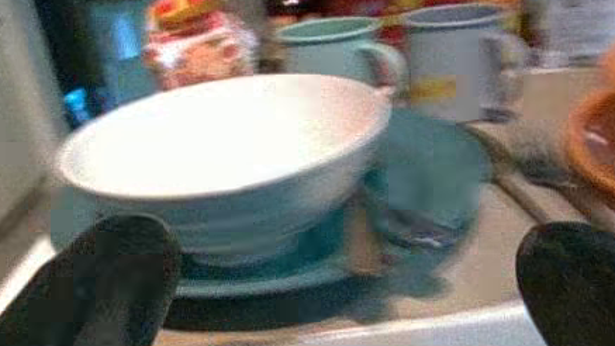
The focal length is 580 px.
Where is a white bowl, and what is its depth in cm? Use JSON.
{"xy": [244, 159], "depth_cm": 32.0}
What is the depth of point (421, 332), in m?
0.24
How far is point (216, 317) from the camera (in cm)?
25.1
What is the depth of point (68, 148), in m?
0.29
